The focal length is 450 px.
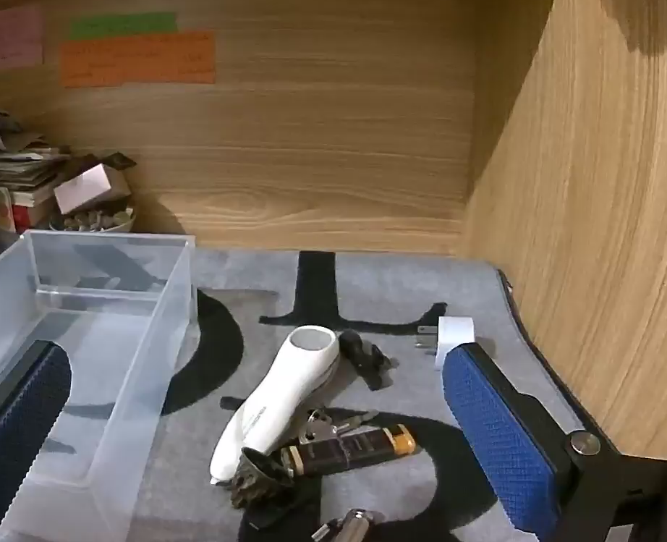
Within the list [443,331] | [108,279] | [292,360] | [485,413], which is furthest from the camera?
[108,279]

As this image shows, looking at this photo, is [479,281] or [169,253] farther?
[479,281]

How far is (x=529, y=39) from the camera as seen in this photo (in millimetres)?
350

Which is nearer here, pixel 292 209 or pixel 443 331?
pixel 443 331

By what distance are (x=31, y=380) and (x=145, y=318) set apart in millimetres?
315

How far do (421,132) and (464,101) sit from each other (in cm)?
6.8

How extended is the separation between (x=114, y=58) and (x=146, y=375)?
421 mm

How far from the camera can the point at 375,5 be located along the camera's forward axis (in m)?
0.451

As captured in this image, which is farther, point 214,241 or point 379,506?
point 214,241

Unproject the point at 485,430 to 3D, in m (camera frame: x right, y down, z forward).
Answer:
(0.035, 0.036, 0.093)

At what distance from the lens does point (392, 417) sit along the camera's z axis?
295mm

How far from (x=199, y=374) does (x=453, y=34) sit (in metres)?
0.459

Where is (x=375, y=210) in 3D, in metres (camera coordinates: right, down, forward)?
(0.053, -0.075, 0.557)

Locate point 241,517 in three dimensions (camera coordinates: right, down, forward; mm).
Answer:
(-43, 133, 211)

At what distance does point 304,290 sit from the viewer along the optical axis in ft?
1.466

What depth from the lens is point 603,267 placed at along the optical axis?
0.275m

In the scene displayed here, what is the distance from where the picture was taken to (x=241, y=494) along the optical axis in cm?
21.4

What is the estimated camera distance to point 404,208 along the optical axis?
0.558 metres

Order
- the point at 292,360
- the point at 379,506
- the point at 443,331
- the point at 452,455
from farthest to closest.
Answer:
the point at 443,331
the point at 292,360
the point at 452,455
the point at 379,506

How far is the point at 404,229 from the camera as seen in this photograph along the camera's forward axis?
1.871ft

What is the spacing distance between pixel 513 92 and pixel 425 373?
282 mm

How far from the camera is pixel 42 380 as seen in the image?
8.0 cm

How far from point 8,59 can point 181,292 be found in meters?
0.442
